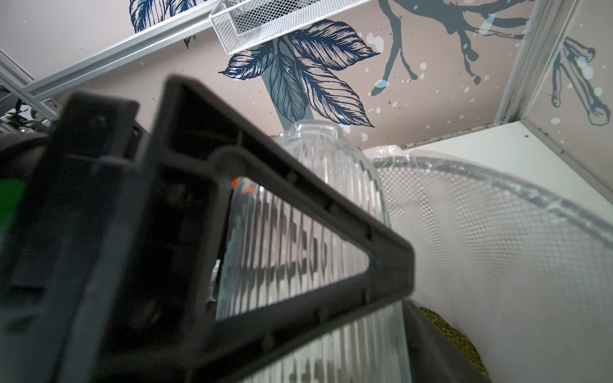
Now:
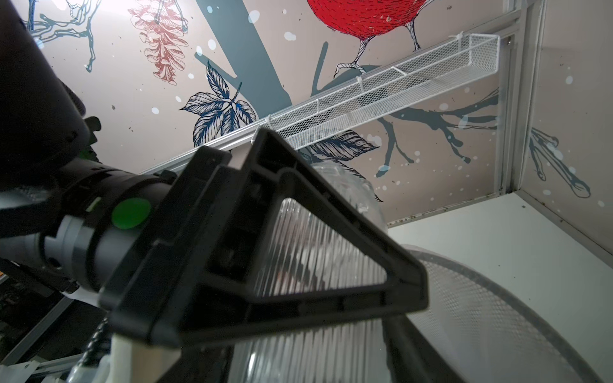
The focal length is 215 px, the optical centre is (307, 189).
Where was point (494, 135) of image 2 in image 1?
[516, 47]
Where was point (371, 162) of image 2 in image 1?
[367, 75]
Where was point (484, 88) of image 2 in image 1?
out of view
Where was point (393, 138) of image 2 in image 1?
[398, 41]
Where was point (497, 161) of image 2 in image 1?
[509, 84]
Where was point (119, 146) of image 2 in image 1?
[21, 23]
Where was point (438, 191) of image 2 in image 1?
[436, 118]
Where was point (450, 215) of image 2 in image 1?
[446, 144]
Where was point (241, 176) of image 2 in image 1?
moved
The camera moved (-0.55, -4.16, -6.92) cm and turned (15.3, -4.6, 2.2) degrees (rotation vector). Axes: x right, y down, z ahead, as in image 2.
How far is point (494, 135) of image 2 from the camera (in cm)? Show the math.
In image 1: (516, 47)
Lens distortion: small, but non-square pixels can throw off triangulation
Depth by eye: about 52.6 cm
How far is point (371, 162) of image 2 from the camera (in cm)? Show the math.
In image 1: (367, 75)
Lens distortion: small, but non-square pixels can throw off triangulation
Depth by eye: about 57.8 cm
